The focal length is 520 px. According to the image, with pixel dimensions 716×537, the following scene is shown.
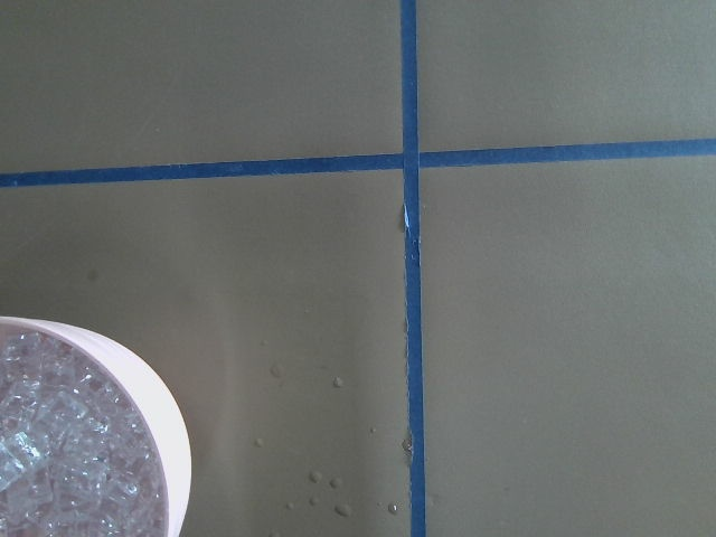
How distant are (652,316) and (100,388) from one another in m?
0.359

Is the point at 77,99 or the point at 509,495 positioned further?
the point at 77,99

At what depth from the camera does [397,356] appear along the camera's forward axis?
0.354m

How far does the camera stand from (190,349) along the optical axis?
14.58 inches

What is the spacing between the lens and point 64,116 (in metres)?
0.375

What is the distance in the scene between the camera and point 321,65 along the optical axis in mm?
353

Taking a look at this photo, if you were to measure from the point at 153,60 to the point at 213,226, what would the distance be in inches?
4.91

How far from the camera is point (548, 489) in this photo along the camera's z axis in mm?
346

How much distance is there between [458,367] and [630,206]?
0.503 ft

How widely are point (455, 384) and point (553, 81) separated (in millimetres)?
210

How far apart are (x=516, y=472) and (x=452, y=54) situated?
28.3cm

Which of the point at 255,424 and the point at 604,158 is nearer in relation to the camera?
the point at 604,158

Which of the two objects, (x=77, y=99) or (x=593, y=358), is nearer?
(x=593, y=358)

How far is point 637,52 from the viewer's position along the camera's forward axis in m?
0.330

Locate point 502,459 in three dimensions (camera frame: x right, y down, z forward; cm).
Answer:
(9.7, 13.0, 34.8)

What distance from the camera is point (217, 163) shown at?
0.363 m

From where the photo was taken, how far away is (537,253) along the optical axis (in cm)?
34.1

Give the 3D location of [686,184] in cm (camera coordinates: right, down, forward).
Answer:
(20.9, -5.3, 33.0)

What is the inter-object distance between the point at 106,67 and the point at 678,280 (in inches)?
16.40

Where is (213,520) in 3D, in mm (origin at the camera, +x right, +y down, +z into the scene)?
(-105, 183, 372)

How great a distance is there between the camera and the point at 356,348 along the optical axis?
1.171 ft
